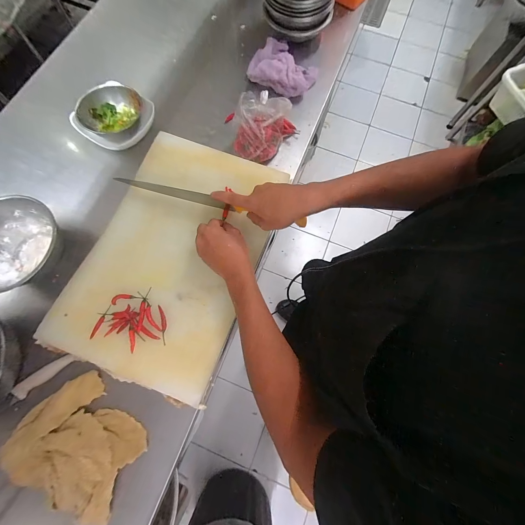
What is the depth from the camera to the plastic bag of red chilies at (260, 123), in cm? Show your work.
Edges: (264, 90), (264, 164)
Real span across the view ≈ 15.7 cm
Apparent span = 164 − 90 = 74 px
Focal length ≈ 240 px
Depth = focal length × real span ÷ apparent span = 240 × 15.7 ÷ 74 = 50.9 cm
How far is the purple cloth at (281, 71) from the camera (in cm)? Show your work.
Edges: (254, 55), (314, 84)
Real span across the view ≈ 16.8 cm
Apparent span = √((314 − 254)² + (84 − 55)²) = 67 px
Depth = focal length × real span ÷ apparent span = 240 × 16.8 ÷ 67 = 60.2 cm
